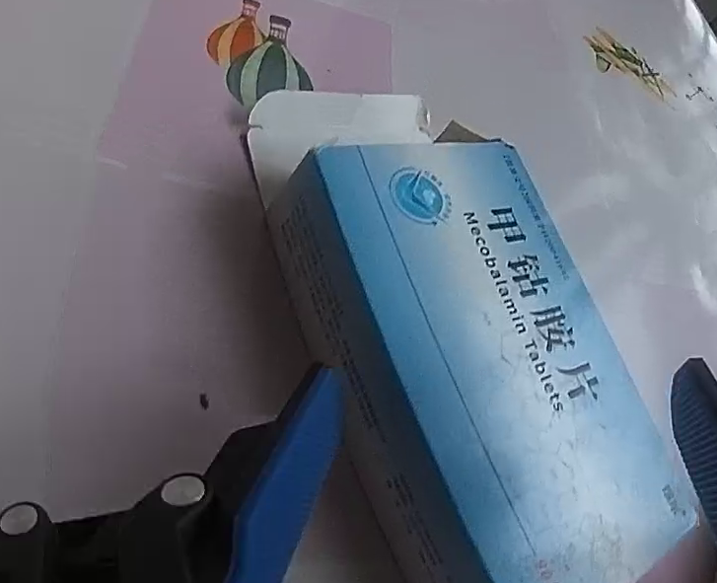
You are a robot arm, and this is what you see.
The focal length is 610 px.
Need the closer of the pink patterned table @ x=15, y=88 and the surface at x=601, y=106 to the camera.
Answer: The pink patterned table @ x=15, y=88
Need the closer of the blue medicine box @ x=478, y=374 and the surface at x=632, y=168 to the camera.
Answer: The blue medicine box @ x=478, y=374
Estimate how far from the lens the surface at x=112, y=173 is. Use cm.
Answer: About 15.7 cm
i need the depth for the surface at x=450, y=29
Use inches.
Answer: About 9.9 in
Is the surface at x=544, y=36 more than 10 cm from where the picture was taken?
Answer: Yep
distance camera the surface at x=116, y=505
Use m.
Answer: About 0.124 m
